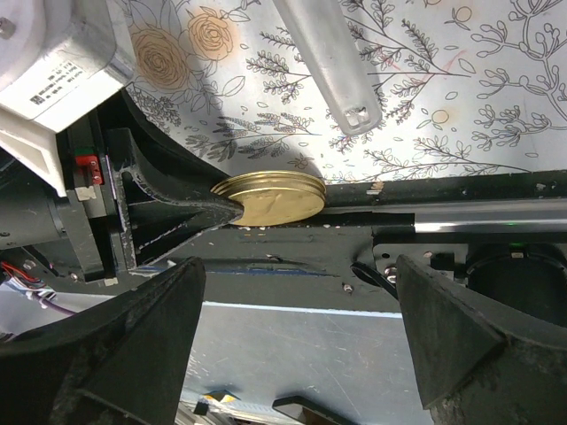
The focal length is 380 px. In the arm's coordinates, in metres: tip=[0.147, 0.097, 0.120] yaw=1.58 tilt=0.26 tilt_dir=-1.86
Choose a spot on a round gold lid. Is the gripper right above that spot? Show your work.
Round gold lid: at (280, 197)
Where the gripper would land: (347, 113)
Offset right in the picture ~ -0.040 m
Offset up in the picture ~ -0.064 m
Picture right, in the arm's axes = (cos(yaw), sin(yaw)) = (cos(1.58), sin(1.58)) = (-0.009, 1.000)
Picture up, in the arm's axes = (-sin(yaw), cos(yaw)) = (-1.000, -0.009)
Move = offset right * picture right + offset up * picture up = -0.040 * (-0.009, 1.000) + (-0.064) * (-1.000, -0.009) = (0.064, -0.039) m
New position = tip + move = (0.147, 0.097) + (0.064, -0.039) = (0.211, 0.058) m
Length of the move = sqrt(0.064**2 + (-0.039)**2) = 0.075 m
Lined up (within 0.02 m)? 0.075 >= 0.02, so no
